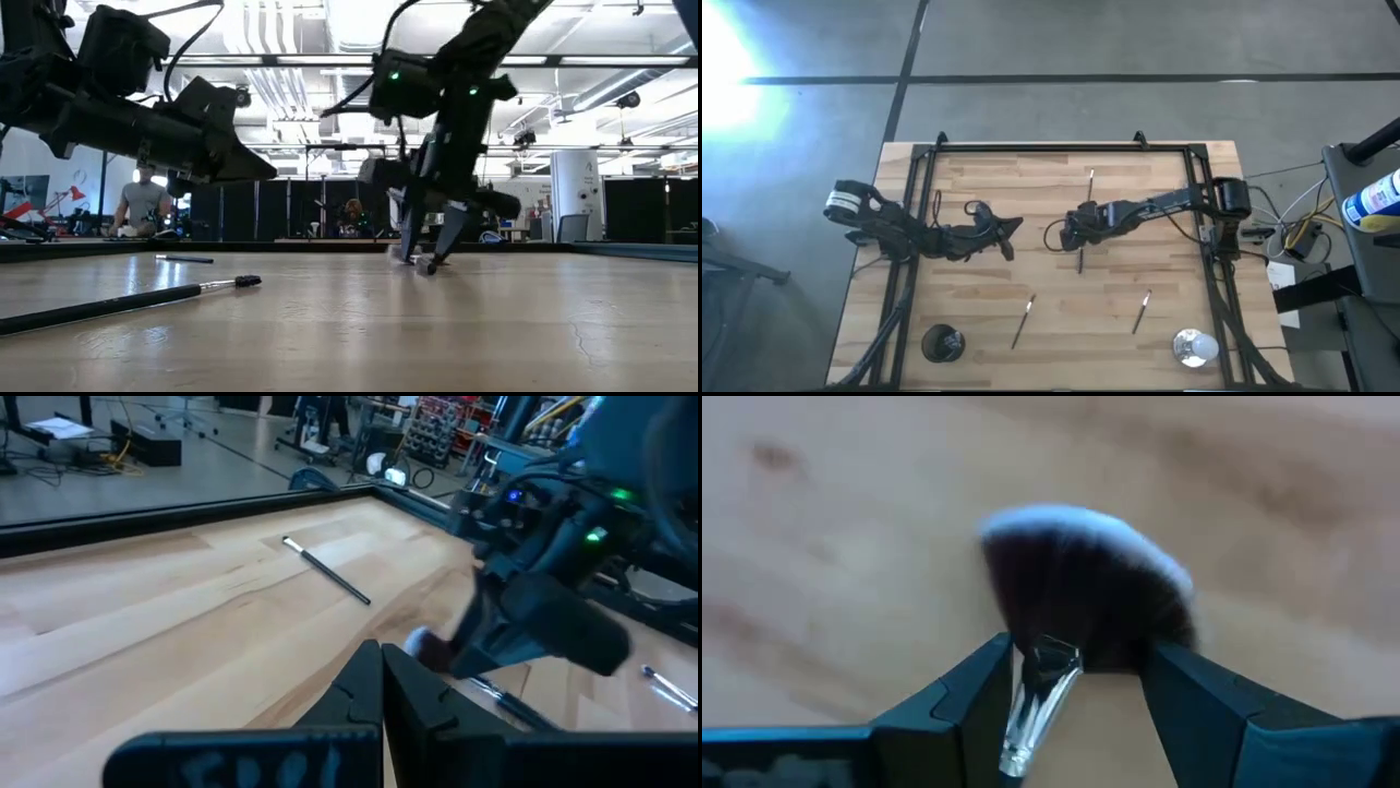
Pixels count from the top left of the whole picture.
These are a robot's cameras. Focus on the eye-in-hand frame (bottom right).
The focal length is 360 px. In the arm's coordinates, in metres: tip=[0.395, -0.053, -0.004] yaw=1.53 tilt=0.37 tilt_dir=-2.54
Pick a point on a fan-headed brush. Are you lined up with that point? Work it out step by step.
Fan-headed brush: at (1083, 592)
Going straight down, the gripper lands at: (1083, 650)
Error right in the image ≈ -0.001 m
Error up in the image ≈ 0.018 m
Image right, in the arm's axes = (cos(yaw), sin(yaw)) = (cos(1.53), sin(1.53)) = (0.041, 0.999)
Image up, in the arm's axes = (-sin(yaw), cos(yaw)) = (-0.999, 0.041)
Move = error right × image right + error up × image up = -0.001 × (0.041, 0.999) + 0.018 × (-0.999, 0.041) = (-0.018, 0.000) m
New position = tip + move = (0.395, -0.053) + (-0.018, 0.000) = (0.377, -0.053) m
Distance to move = √((-0.018)² + 0.000²) = 0.018 m
Lined up (within 0.02 m)? 0.018 < 0.02, so yes
